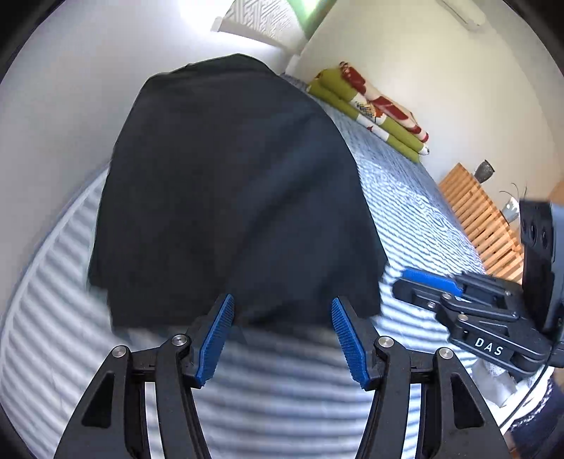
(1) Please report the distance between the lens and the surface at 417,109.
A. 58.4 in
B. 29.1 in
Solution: A.
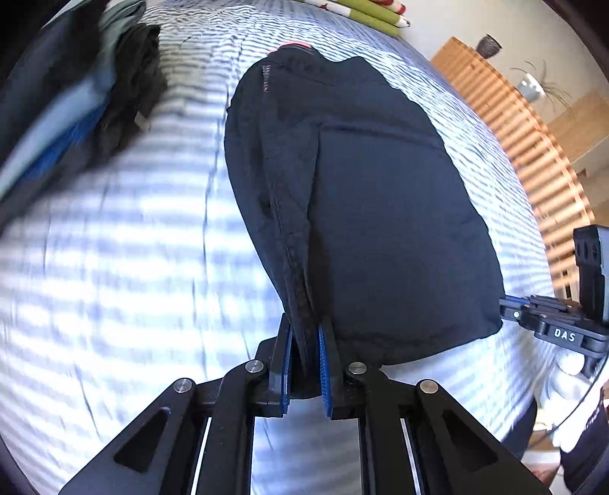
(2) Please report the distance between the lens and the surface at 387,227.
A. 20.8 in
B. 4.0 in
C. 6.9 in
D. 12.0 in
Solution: C.
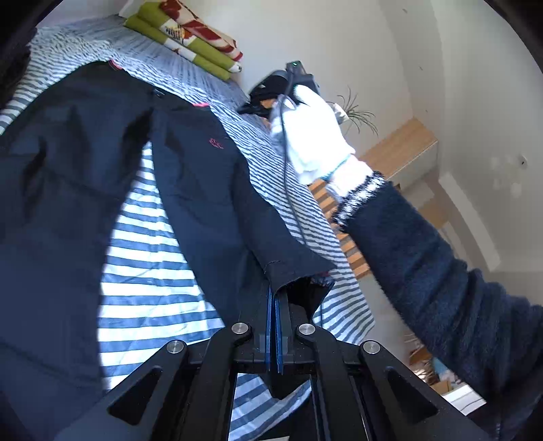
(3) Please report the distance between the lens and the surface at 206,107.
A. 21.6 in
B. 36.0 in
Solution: A.
